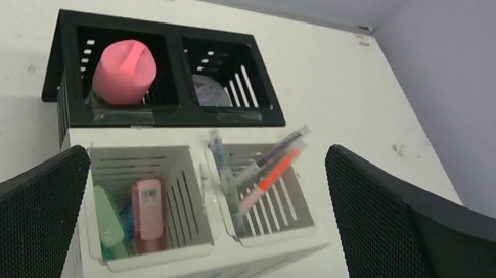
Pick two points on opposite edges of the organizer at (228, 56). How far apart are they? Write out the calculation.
Physical size ≈ 20.9 cm
Opposite edges: (45, 77), (263, 61)
Size in pixels = sqrt((263 - 45)^2 + (77 - 61)^2) = 219 px
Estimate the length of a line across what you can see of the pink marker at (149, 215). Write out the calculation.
Physical size ≈ 2.3 cm
Opposite edges: (134, 217), (162, 214)
Size in pixels = sqrt((162 - 134)^2 + (217 - 214)^2) = 28 px
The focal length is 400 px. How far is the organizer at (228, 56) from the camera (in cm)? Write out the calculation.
Depth = focal length * physical size / size in pixels = 400 * 20.9 / 219 = 38.2 cm
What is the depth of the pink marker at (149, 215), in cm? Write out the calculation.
Depth = focal length * physical size / size in pixels = 400 * 2.3 / 28 = 32.9 cm
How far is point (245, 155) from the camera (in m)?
0.340
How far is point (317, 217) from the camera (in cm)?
31.8
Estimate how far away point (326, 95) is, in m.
0.630
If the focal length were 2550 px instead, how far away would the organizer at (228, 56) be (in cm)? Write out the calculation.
Depth = focal length * physical size / size in pixels = 2550 * 20.9 / 219 = 243.4 cm
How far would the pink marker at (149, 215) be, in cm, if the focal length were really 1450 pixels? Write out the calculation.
Depth = focal length * physical size / size in pixels = 1450 * 2.3 / 28 = 119.1 cm
